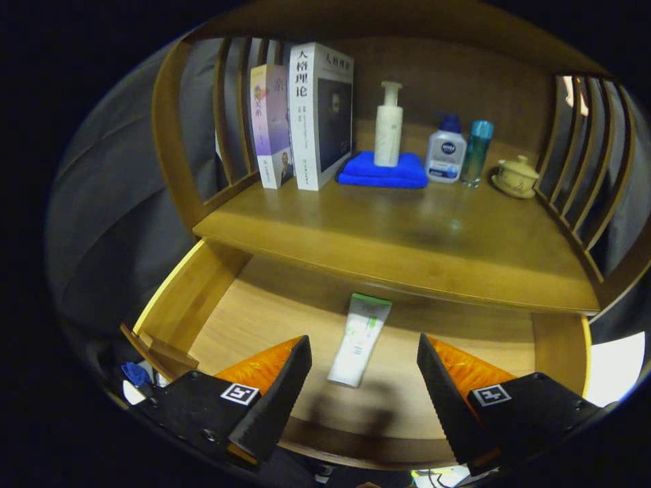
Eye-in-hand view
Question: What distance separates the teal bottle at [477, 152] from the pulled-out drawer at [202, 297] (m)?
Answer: Approx. 0.491 meters.

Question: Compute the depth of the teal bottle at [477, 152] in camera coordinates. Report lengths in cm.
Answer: Approx. 26.6 centimeters.

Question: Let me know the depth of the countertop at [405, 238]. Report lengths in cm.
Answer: Approx. 22.0 centimeters.

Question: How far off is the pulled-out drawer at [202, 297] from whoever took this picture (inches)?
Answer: Approx. 11.1 inches.

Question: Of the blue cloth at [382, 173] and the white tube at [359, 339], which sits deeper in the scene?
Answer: The blue cloth.

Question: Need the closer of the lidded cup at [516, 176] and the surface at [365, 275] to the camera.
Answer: The surface at [365, 275].

